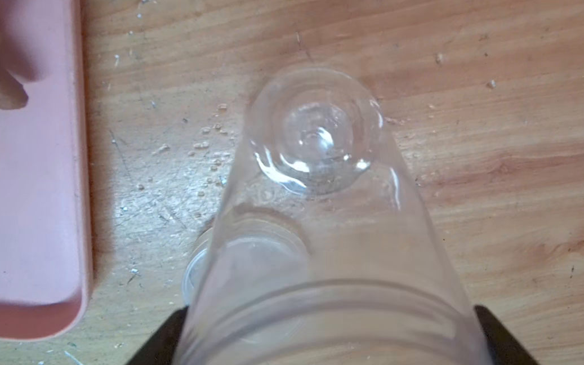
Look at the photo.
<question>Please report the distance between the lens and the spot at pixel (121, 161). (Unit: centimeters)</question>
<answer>18.3</answer>
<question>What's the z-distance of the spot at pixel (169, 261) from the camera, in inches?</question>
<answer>8.4</answer>
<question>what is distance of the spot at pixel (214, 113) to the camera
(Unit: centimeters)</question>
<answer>16.9</answer>
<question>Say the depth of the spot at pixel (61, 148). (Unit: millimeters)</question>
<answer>179</answer>
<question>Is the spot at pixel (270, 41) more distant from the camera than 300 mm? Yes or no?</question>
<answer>No.</answer>
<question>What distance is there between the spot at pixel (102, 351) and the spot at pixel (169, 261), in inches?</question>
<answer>3.0</answer>
